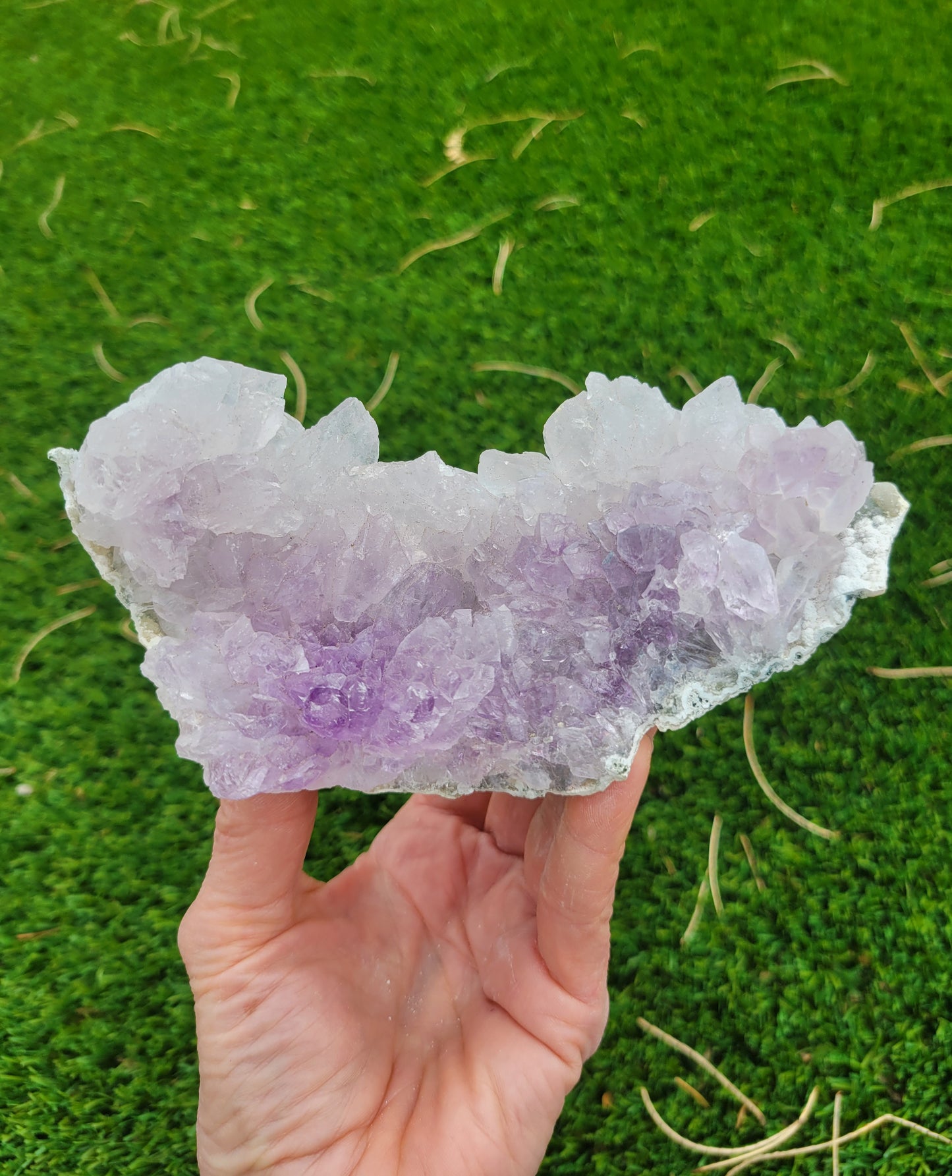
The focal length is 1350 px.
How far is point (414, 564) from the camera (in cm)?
30.0
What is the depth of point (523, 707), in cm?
28.6
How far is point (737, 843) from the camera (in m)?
0.41
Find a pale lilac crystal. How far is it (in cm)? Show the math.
Location: (464, 576)
Edge pixels: (112, 582), (881, 570)
Size in the image = sqrt((881 - 112)**2 + (582 - 570)**2) = 769 px
Physical size ~ 16.5 cm
Depth = focal length * physical size / size in the image = 1350 * 16.5 / 769 = 29.0 cm
